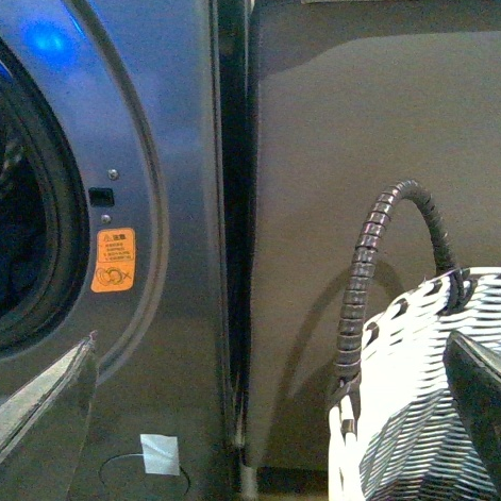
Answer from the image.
If the photo were mistakenly rotated 180 degrees and then flipped top-to-bottom, which side of centre would the yellow warning sticker at (114, 260) be on, left or right? -> right
Dragging the yellow warning sticker at (114, 260) to the left in the image: away from the centre or toward the centre? -> away from the centre
